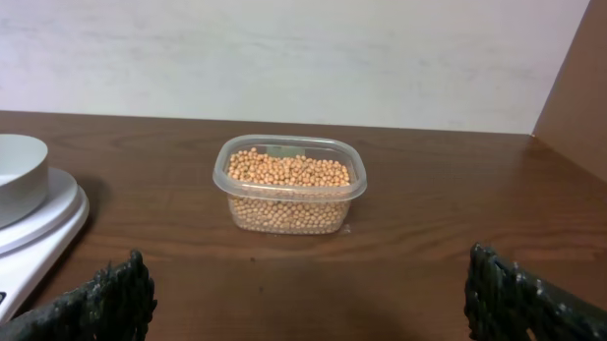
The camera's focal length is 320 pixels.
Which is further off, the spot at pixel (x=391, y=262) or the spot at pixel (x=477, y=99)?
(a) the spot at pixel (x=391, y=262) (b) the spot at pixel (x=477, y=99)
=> b
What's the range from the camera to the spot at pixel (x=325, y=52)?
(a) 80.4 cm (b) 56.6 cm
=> b
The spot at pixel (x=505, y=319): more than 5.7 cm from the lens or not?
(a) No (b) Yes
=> b
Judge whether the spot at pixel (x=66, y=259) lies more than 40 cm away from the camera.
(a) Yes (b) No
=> b
